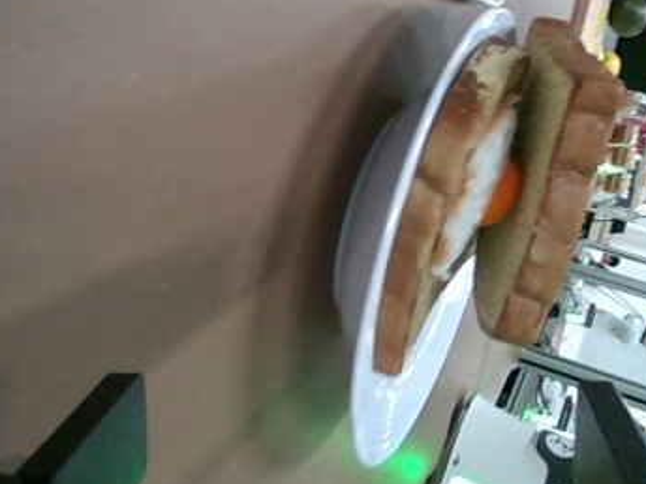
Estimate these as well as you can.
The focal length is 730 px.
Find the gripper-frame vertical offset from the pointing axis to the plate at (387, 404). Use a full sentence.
The gripper's vertical error to the plate at (387, 404), expressed in its own frame, is 7.1 cm down.
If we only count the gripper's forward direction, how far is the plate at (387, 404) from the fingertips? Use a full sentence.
Along where the gripper points, the separation between its tips and the plate at (387, 404) is 15.8 cm.
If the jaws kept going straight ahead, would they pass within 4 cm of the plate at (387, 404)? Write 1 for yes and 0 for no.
0
